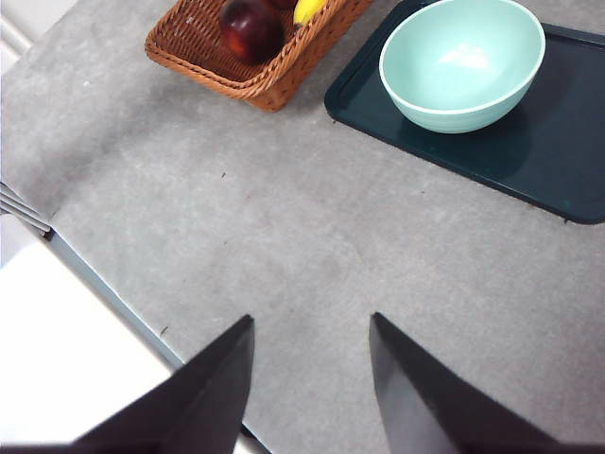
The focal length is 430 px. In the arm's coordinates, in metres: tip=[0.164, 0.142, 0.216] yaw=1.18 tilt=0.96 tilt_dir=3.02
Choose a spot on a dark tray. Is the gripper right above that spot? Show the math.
Dark tray: at (541, 155)
Where the gripper would land: (413, 415)
Gap right in the image: about 0.119 m
Gap up in the image: about 0.178 m
Image right, in the arm's axes = (cos(yaw), sin(yaw)) = (cos(1.18), sin(1.18)) = (0.381, 0.925)
Image up, in the arm's axes = (-sin(yaw), cos(yaw)) = (-0.925, 0.381)
Move = gap right * image right + gap up * image up = 0.119 * (0.381, 0.925) + 0.178 * (-0.925, 0.381) = (-0.119, 0.178) m
Target = tip + move = (0.164, 0.142) + (-0.119, 0.178) = (0.045, 0.320) m
Distance to move = sqrt((-0.119)^2 + 0.178^2) = 0.214 m
Lined up (within 0.02 m)? 0.214 >= 0.02, so no
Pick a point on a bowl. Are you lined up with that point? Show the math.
Bowl: at (458, 63)
Where the gripper would land: (413, 415)
Gap right in the image: about 0.077 m
Gap up in the image: about 0.281 m
Image right, in the arm's axes = (cos(yaw), sin(yaw)) = (cos(1.18), sin(1.18)) = (0.381, 0.925)
Image up, in the arm's axes = (-sin(yaw), cos(yaw)) = (-0.925, 0.381)
Move = gap right * image right + gap up * image up = 0.077 * (0.381, 0.925) + 0.281 * (-0.925, 0.381) = (-0.231, 0.178) m
Target = tip + move = (0.164, 0.142) + (-0.231, 0.178) = (-0.067, 0.320) m
Distance to move = sqrt((-0.231)^2 + 0.178^2) = 0.292 m
Lined up (within 0.02 m)? 0.292 >= 0.02, so no
